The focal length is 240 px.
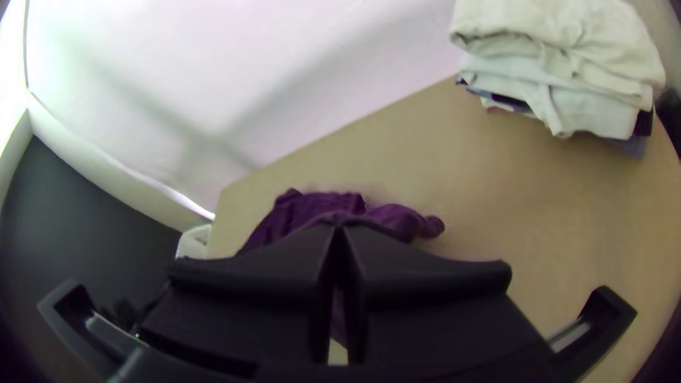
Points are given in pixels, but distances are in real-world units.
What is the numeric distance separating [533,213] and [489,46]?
22.3cm

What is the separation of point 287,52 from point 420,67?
0.294m

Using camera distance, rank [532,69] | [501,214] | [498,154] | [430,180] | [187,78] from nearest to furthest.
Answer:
[532,69] → [501,214] → [498,154] → [430,180] → [187,78]

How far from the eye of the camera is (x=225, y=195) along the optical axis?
0.816 metres

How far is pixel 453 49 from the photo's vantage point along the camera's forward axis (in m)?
0.442

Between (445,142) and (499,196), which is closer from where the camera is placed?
(499,196)

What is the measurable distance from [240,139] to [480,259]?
706 mm

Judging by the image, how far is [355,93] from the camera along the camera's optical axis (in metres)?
0.569

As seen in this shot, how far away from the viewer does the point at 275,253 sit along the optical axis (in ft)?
0.182

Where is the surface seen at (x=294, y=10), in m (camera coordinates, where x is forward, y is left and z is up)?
(0.408, 0.092, 0.301)

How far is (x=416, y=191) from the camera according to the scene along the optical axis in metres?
0.372

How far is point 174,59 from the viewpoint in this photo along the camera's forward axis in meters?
0.474

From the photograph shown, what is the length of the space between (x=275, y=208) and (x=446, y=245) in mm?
346

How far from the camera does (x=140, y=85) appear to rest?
515 mm

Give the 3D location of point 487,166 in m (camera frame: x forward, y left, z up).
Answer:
(0.312, -0.215, -0.005)

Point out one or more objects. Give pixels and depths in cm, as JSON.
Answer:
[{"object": "shirt", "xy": [311, 206], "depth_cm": 44.0}]

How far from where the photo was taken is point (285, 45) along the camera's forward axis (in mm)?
473

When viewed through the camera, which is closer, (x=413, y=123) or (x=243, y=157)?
(x=413, y=123)
